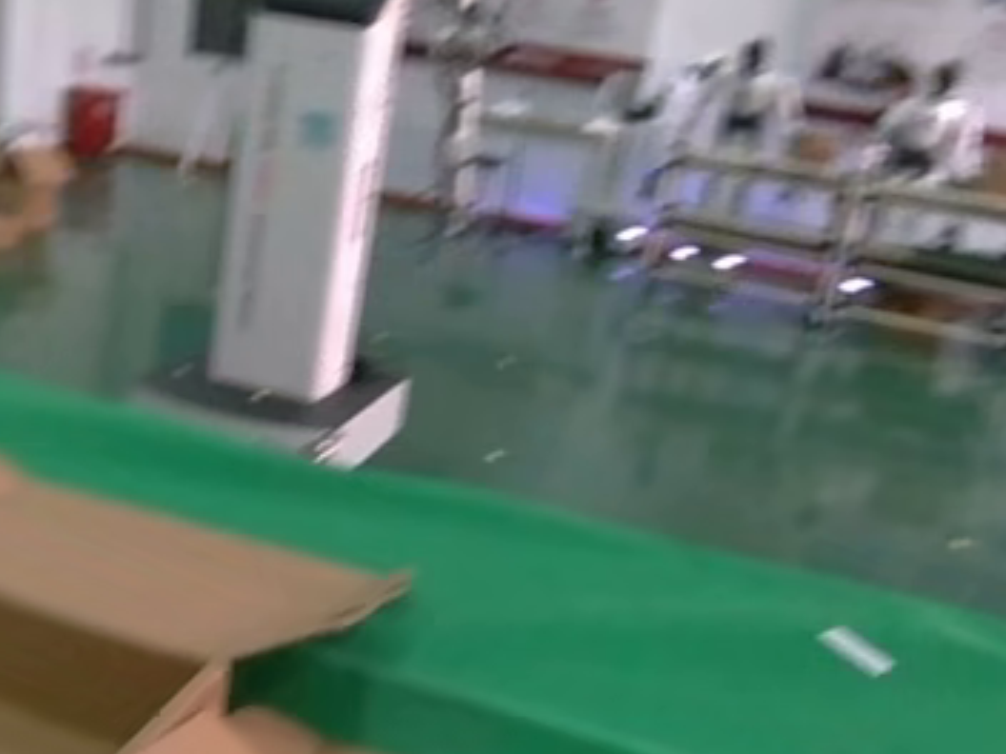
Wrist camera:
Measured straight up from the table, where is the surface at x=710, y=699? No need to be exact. roughly 0 cm
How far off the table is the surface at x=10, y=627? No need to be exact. roughly 3 cm
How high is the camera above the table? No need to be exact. roughly 28 cm
